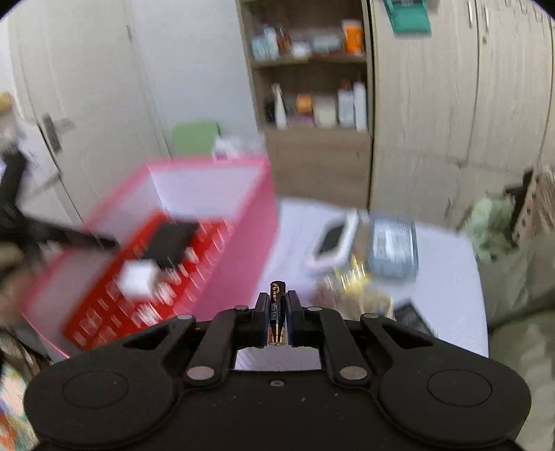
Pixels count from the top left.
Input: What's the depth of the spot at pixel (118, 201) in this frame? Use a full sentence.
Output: The spot at pixel (118, 201) appears at a camera distance of 31.0 centimetres.
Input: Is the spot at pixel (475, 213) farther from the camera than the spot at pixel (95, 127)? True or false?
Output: false
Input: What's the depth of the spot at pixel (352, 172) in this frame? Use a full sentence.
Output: In camera coordinates, the spot at pixel (352, 172) has a depth of 102.9 centimetres.
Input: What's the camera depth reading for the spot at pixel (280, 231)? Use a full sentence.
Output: The range from the camera to the spot at pixel (280, 231) is 37.1 centimetres.
